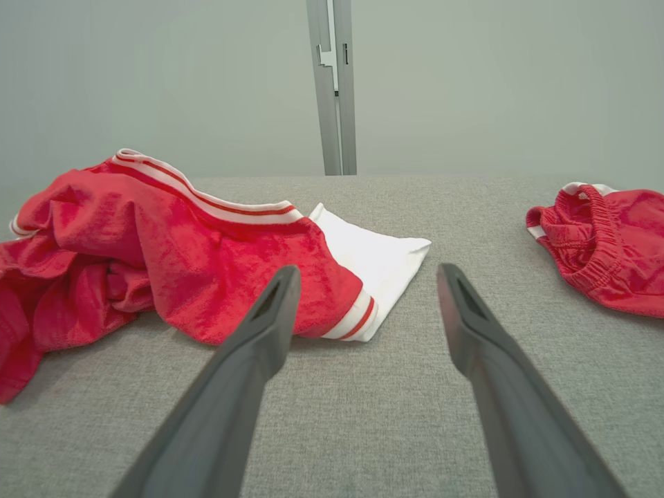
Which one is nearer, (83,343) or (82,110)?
(83,343)

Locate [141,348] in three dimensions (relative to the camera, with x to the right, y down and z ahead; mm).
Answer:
(-126, 66, 232)

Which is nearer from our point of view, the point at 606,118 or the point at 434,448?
the point at 434,448

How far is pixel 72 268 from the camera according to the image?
0.236m

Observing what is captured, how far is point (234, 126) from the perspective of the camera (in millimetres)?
746

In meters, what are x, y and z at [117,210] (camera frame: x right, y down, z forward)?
(-0.126, -0.023, 0.208)

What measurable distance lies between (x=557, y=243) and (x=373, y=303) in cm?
15.9

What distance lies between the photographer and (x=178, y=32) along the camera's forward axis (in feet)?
2.155

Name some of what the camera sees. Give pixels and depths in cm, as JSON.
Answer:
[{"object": "garment", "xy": [154, 256], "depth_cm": 21.3}]

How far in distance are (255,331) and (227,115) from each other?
0.747 m

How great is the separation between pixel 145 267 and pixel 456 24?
2.117ft

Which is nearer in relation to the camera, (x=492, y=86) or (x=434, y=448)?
(x=434, y=448)

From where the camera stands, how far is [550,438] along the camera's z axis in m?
0.055

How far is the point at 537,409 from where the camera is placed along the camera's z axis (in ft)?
0.196

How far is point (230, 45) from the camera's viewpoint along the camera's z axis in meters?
0.658

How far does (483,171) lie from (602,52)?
0.951ft

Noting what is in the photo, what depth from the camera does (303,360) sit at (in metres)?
0.215

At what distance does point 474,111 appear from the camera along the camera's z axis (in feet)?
2.170
